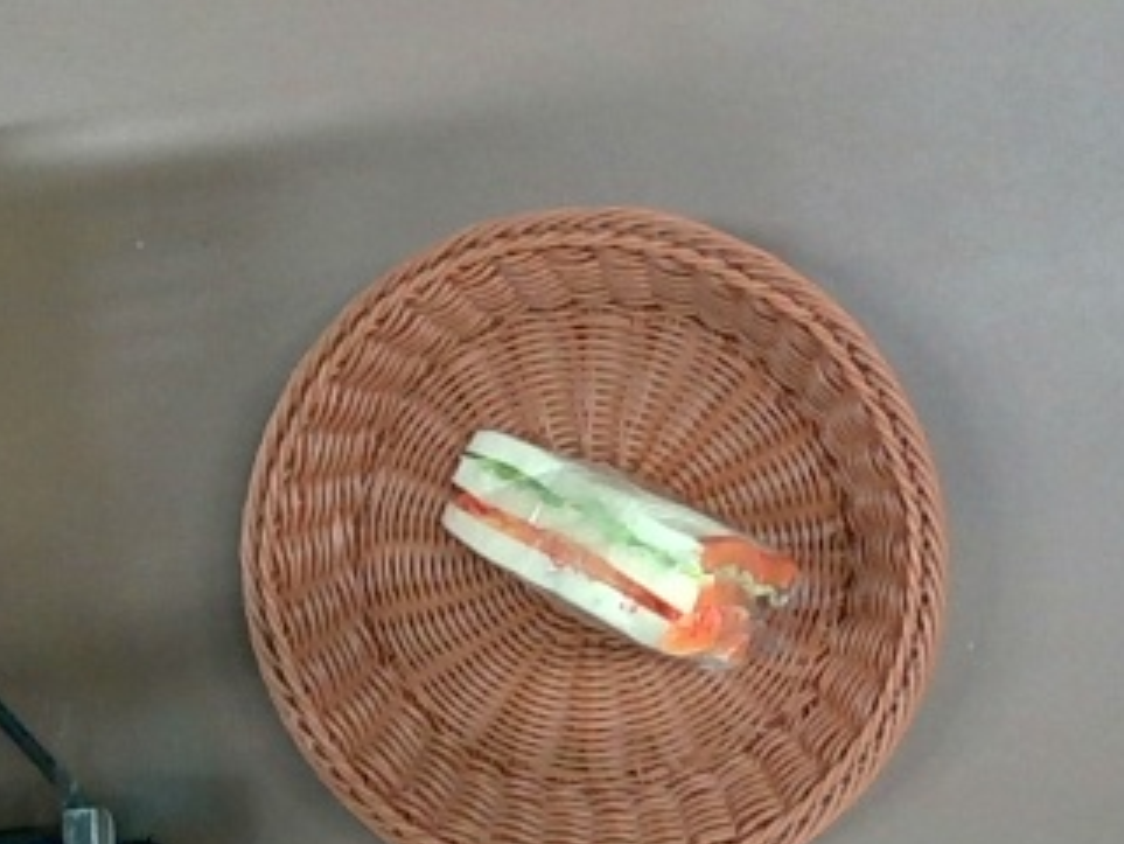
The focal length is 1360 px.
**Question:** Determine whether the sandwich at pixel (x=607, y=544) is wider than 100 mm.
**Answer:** No

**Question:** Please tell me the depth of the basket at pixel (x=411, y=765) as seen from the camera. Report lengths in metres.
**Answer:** 0.598 m

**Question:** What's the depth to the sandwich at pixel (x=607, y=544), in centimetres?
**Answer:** 52.0 cm

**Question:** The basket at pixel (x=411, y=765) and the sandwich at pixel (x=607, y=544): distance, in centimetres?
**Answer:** 15.6 cm

